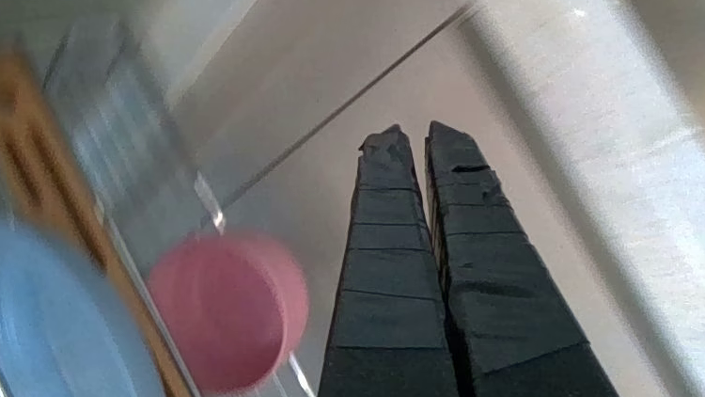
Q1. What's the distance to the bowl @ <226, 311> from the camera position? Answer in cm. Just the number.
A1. 44.1

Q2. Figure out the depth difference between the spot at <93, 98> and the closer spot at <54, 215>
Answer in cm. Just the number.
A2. 12.4

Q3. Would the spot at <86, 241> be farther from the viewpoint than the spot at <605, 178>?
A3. Yep.

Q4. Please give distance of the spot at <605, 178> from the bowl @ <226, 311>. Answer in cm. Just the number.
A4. 27.0

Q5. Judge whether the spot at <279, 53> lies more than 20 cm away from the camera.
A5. Yep.

